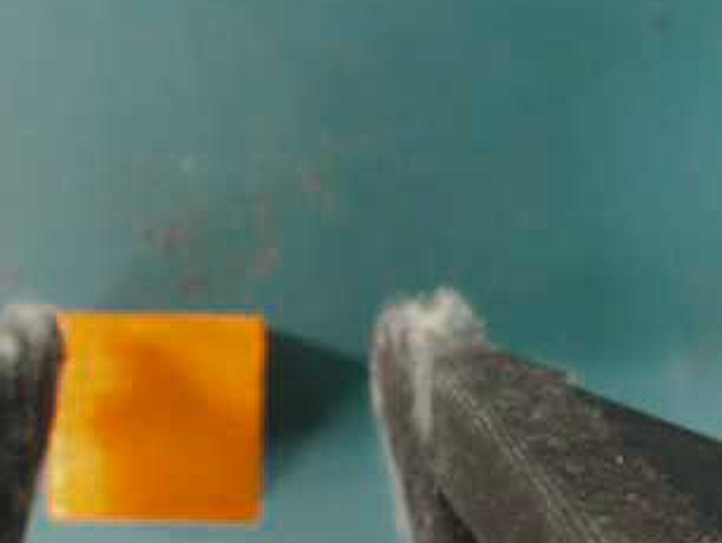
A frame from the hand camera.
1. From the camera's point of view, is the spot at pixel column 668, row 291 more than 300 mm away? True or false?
False.
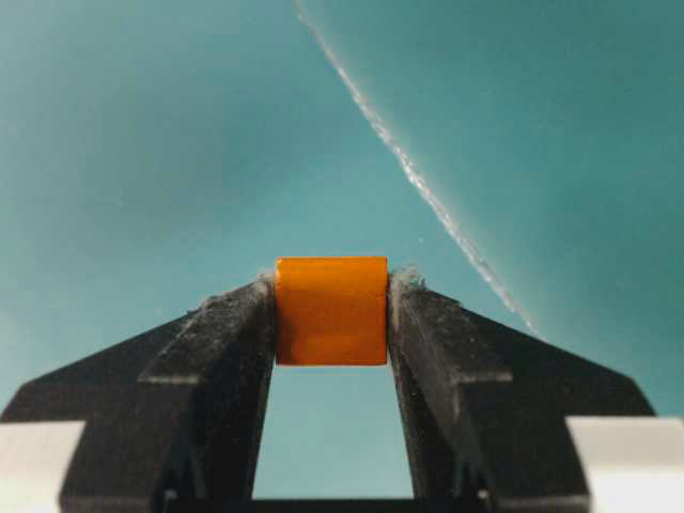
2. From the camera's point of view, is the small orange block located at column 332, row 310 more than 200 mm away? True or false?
False.
